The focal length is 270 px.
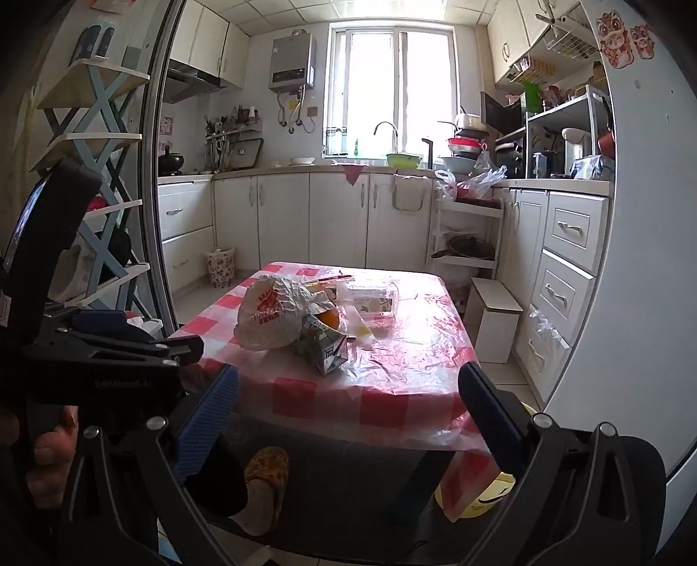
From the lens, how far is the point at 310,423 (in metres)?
0.31

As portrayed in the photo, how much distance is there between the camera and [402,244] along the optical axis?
1.58m

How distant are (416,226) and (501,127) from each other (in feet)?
3.35

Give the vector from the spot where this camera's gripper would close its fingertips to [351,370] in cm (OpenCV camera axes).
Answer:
(0.3, 6.8, 22.1)

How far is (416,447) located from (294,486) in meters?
0.46

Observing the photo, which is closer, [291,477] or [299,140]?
[291,477]

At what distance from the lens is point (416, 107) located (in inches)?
70.13

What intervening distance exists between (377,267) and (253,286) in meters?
1.30

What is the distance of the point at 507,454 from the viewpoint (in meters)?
0.07

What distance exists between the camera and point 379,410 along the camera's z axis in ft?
0.97

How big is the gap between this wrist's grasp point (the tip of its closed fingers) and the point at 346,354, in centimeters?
25.3

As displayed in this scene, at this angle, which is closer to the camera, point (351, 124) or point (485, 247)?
point (485, 247)

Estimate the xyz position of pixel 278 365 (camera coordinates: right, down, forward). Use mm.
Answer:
(-96, 101, 351)

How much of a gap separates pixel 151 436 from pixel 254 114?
8.166ft

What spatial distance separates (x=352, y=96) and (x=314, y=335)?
89.66 inches

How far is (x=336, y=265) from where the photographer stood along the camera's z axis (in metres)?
1.72

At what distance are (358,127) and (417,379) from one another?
2.18 metres

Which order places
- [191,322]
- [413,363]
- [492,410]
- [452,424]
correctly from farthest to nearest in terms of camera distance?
[191,322] > [413,363] > [452,424] > [492,410]

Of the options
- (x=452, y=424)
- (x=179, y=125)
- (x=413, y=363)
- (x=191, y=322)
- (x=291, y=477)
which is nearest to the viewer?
(x=452, y=424)

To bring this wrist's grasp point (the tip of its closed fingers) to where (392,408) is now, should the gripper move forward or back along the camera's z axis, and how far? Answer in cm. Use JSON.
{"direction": "forward", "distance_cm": 16.6}

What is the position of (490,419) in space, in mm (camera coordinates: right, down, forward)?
(54, 48, 83)

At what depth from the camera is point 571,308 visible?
60.8cm

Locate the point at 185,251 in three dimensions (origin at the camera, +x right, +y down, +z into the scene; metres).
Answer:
(-1.060, -0.263, 1.504)

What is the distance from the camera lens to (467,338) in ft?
1.40

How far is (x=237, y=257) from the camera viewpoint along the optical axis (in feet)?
5.99

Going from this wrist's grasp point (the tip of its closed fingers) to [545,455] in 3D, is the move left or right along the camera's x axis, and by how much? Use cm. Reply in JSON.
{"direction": "right", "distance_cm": 5.6}

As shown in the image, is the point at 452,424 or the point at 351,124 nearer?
the point at 452,424
